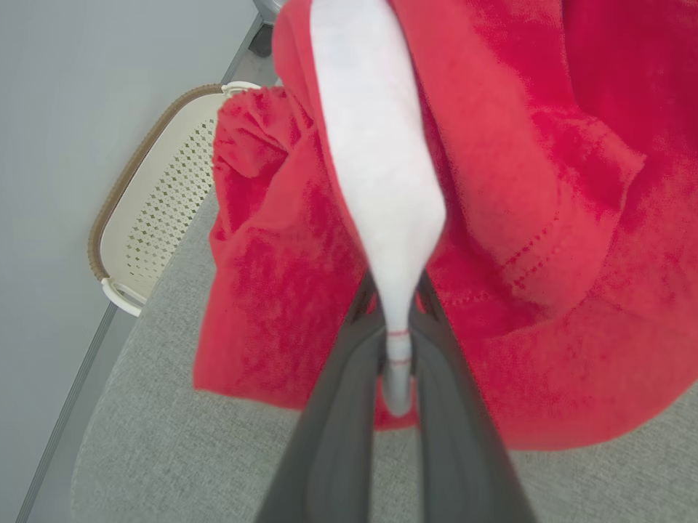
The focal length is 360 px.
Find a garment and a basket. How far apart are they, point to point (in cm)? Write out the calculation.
Garment: at (628, 117), depth: about 9.2 cm
Basket: at (160, 189), depth: about 50.7 cm
Gap in the image plane: about 39.0 cm
Depth gap = 50.7 - 9.2 = 41.5 cm
Total distance = sqrt(gap in the image plane^2 + depth gap^2) = sqrt(39.0^2 + 41.5^2) = 56.9 cm
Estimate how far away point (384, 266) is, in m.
0.082
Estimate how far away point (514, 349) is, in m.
0.107
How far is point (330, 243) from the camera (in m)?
0.087
